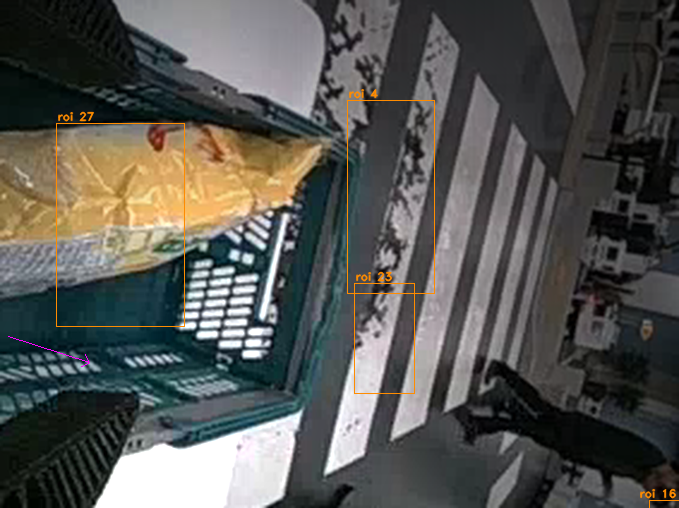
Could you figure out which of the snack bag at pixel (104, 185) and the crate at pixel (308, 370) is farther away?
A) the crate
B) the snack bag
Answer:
A) the crate
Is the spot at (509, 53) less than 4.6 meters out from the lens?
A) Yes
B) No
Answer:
A) Yes
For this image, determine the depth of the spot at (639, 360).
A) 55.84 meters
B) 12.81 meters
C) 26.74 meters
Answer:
B) 12.81 meters
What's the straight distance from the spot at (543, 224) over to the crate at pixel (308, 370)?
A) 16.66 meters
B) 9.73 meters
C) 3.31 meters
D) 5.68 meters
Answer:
D) 5.68 meters
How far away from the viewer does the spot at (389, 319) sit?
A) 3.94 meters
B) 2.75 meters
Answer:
B) 2.75 meters
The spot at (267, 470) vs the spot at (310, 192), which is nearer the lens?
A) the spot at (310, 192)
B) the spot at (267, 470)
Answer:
A) the spot at (310, 192)
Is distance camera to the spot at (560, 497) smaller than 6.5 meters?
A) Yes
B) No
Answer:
B) No
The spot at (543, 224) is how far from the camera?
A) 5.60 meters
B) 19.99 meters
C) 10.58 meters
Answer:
A) 5.60 meters
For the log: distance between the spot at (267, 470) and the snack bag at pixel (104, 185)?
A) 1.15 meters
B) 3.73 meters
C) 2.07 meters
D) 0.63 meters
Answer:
C) 2.07 meters
